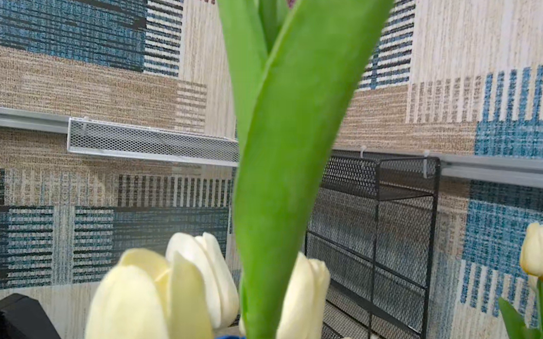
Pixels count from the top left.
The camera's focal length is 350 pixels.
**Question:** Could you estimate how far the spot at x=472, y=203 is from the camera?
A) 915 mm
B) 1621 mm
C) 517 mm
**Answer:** C) 517 mm

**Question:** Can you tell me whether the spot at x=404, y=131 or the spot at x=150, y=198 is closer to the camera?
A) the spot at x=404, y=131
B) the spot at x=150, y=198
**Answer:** A) the spot at x=404, y=131

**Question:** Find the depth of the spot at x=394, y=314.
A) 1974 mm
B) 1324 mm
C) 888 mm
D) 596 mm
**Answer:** D) 596 mm

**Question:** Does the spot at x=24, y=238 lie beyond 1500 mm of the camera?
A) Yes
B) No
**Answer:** B) No

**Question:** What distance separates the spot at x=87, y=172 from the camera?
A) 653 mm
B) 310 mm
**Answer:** A) 653 mm

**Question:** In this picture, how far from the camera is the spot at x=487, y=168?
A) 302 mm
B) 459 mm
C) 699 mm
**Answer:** B) 459 mm

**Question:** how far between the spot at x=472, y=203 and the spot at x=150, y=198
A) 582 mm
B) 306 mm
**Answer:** A) 582 mm

